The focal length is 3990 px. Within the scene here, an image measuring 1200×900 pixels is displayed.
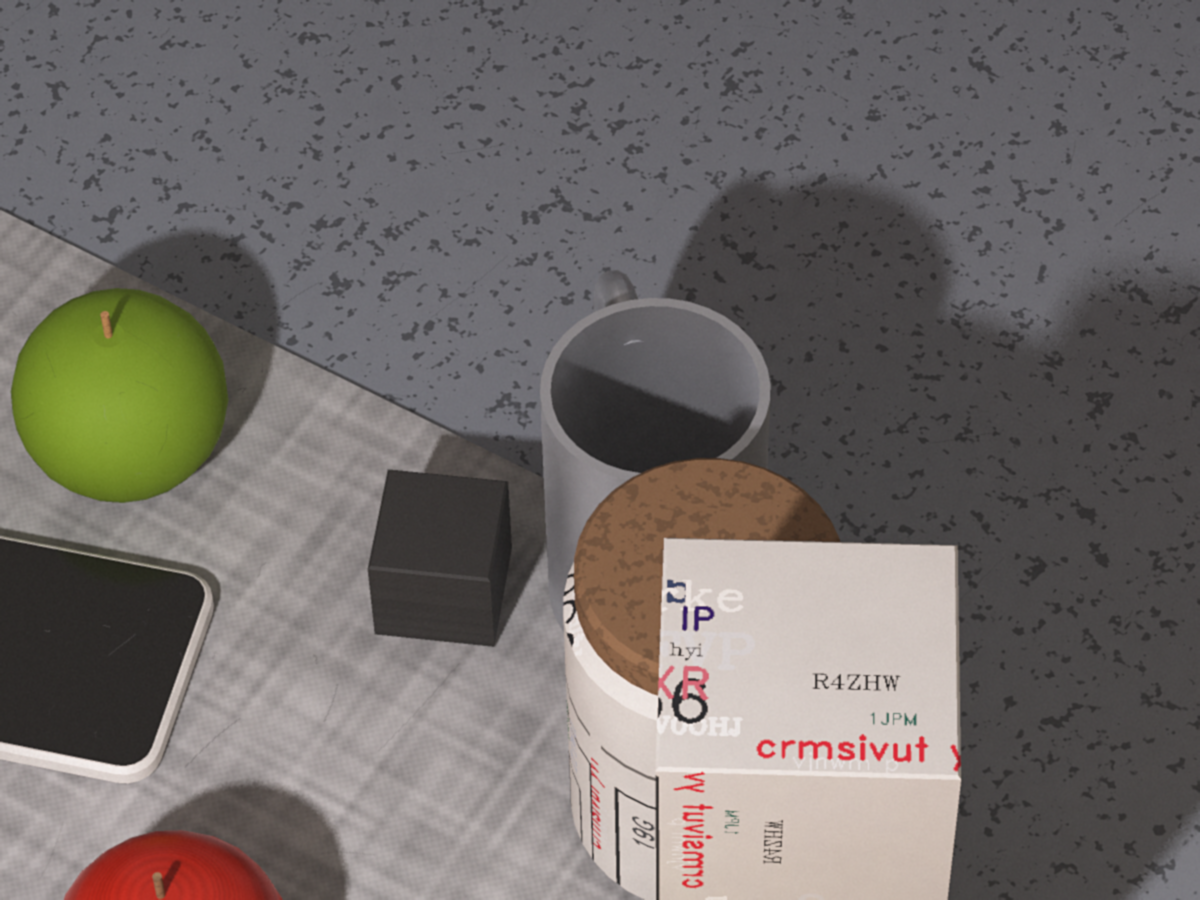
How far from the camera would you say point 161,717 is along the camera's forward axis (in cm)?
119.2

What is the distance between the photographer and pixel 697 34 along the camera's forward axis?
1362 mm

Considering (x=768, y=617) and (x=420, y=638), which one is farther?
(x=420, y=638)

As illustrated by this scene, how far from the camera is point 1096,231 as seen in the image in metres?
1.309

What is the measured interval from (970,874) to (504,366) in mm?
234

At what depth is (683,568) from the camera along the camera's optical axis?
3.236 ft

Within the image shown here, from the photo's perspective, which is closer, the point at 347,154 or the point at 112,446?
the point at 112,446

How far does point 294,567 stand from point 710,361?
0.152 metres

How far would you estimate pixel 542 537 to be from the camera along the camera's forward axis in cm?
123.8

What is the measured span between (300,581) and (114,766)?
8.8cm

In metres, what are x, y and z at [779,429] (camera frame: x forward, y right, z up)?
(1.264, 0.057, 0.006)

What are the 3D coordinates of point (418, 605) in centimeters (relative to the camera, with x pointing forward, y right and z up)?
(120.0, -5.5, -4.7)

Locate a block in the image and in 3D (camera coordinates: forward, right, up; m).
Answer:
(440,557), at (1.189, -0.048, -0.032)

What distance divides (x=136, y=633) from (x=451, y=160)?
21.5 centimetres

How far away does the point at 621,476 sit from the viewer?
1127mm

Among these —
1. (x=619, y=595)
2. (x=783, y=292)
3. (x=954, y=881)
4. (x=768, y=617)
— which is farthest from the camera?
(x=783, y=292)

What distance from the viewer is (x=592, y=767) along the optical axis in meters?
1.120

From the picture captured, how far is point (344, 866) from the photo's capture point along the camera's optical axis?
117.0 centimetres
